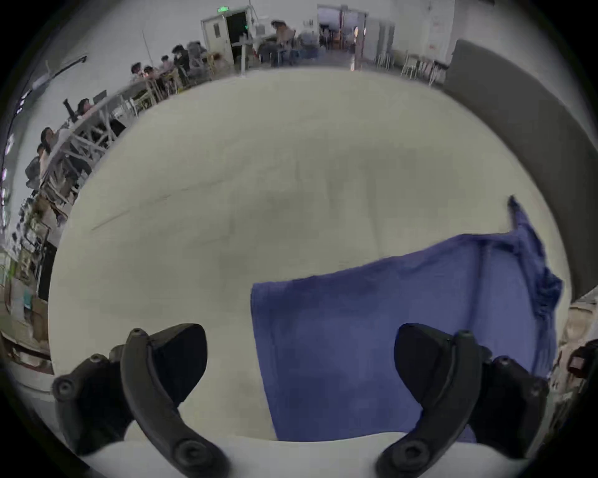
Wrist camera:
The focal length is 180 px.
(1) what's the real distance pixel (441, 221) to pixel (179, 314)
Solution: 12.9 inches
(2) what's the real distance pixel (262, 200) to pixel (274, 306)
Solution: 4.8 inches
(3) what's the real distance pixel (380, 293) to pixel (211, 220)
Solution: 7.8 inches
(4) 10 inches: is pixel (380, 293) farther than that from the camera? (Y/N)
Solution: N
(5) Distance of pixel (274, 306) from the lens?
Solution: 5.8 inches
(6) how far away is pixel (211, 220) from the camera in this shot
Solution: 7.6 inches
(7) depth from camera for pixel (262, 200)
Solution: 8.0 inches
